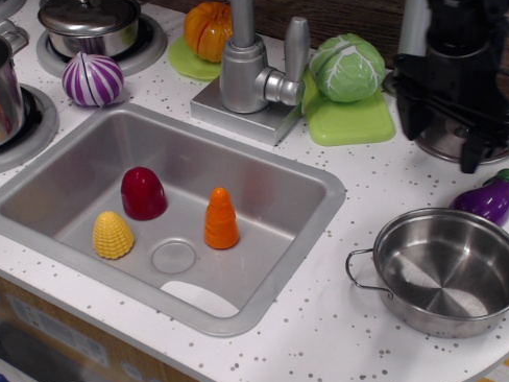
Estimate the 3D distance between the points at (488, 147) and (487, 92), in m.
0.038
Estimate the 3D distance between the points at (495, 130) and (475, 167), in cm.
3.6
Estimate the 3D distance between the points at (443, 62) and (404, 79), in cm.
5.8
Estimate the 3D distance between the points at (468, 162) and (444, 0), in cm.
13.0
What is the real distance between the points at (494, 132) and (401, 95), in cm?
7.6
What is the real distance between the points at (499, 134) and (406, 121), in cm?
7.9
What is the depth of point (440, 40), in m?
0.408
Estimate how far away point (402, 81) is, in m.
0.476
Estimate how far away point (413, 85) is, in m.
0.472
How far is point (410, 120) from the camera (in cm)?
49.0
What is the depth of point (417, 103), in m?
0.483
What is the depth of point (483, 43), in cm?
40.0
